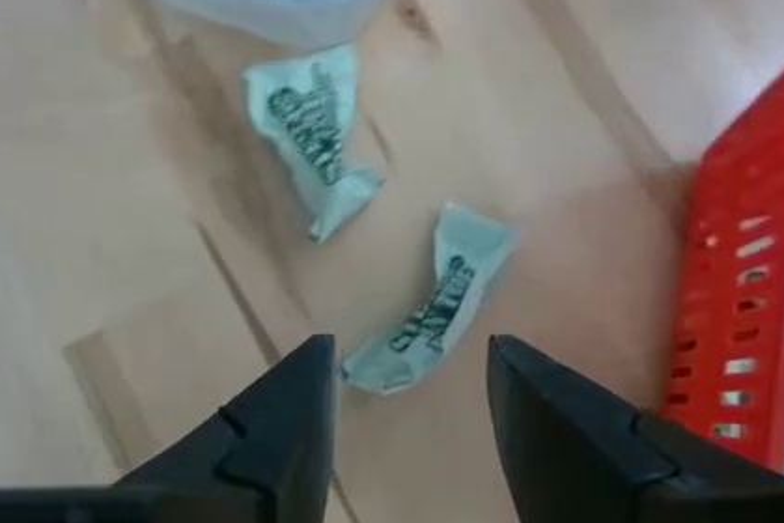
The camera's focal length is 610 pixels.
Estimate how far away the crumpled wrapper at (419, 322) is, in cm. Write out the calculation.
True size ≈ 5.6 cm
Edges: (374, 393), (486, 219)
Size in pixels = √((486 − 374)² + (393 − 219)²) = 207 px
Distance = focal length × true size ÷ size in pixels = 610 × 5.6 ÷ 207 = 16.5 cm
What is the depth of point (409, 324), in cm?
15.7
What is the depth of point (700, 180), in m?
0.177
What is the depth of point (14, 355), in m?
0.150
